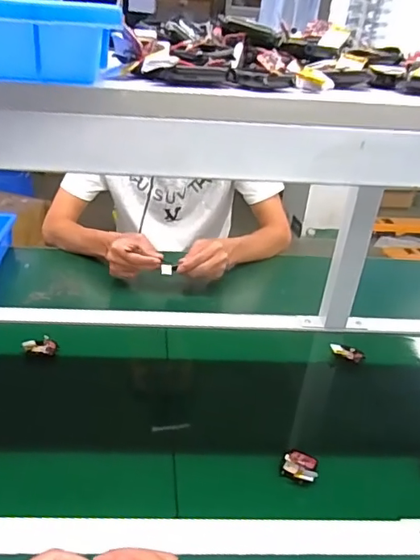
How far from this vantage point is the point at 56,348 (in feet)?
2.46

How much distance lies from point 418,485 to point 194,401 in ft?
1.88

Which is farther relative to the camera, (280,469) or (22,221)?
(22,221)

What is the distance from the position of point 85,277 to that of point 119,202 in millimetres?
237

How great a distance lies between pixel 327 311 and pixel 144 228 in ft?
1.65

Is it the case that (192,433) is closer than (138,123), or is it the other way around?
(138,123)

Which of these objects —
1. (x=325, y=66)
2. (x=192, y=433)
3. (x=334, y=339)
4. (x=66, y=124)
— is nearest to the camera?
(x=66, y=124)

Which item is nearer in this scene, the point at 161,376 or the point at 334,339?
the point at 334,339

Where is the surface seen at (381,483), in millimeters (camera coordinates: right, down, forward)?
(236, 285, 700)

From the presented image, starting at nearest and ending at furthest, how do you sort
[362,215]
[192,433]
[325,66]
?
[325,66] < [362,215] < [192,433]

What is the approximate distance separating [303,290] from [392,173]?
31.07 inches

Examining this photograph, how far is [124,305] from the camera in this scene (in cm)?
94.5

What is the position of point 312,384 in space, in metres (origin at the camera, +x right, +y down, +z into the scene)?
(0.191, 0.202, 0.963)

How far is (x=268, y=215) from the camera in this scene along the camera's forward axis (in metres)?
1.18

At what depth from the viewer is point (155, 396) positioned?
3.868 ft

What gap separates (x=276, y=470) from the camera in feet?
1.92

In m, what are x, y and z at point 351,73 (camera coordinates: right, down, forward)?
(0.103, -0.151, 0.401)

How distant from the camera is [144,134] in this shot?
1.142 feet

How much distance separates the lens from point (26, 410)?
4.057ft

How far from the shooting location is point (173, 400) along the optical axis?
46.00 inches

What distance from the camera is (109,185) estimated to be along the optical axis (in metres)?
1.16

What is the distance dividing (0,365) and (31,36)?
108.0cm

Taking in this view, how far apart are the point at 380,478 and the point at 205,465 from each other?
0.28 m
